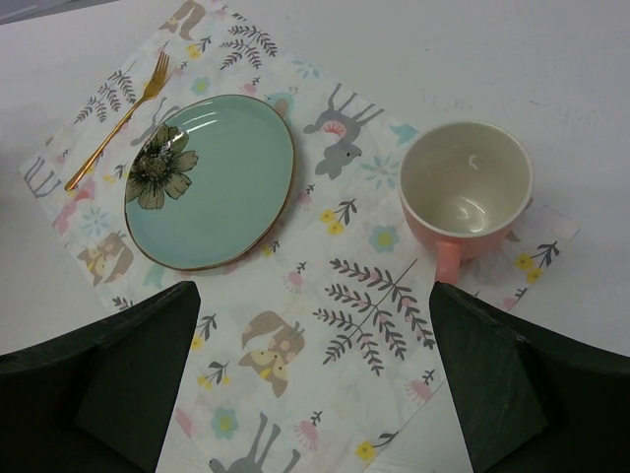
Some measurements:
Measured at the fingertips, my distance to the plate at <211, 176> is 30.0 cm.
To reach the cup at <467, 171>, the hand has to go right.
